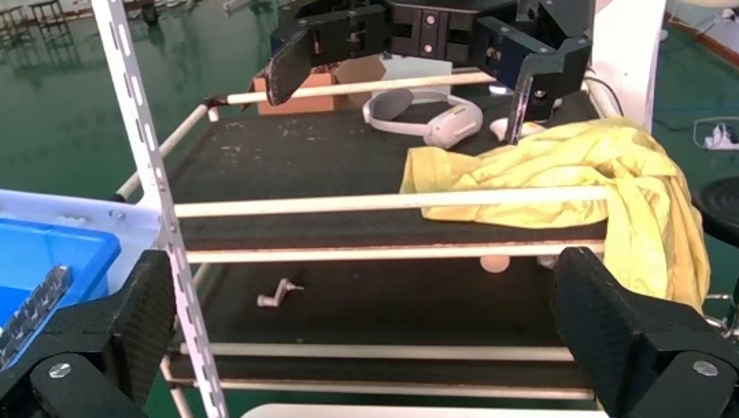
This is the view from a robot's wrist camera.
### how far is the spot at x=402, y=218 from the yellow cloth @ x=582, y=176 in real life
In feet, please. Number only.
1.1

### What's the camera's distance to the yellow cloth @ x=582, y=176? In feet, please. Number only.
3.7

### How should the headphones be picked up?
Grip the headband gently and lift without squeezing the ear cups.

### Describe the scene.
A cart with dark shelves and pale rails stands on a green floor, with white headphones and a draped yellow cloth on its top shelf. A small light-colored part lies on a lower shelf, and a blue bin is at the left. Black gripper parts appear at the top and in the lower corners.

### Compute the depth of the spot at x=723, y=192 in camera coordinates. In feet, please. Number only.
5.6

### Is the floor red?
No, it's green.

